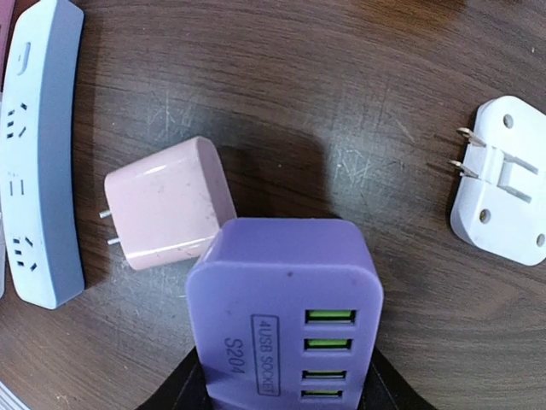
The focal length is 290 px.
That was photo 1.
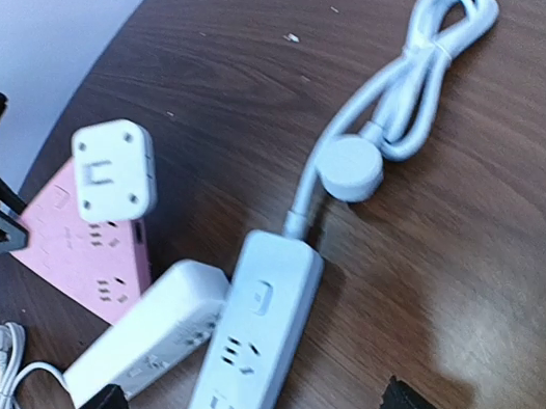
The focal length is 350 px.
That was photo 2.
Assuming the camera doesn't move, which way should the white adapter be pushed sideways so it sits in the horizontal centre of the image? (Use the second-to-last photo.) left
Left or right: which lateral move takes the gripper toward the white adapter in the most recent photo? left
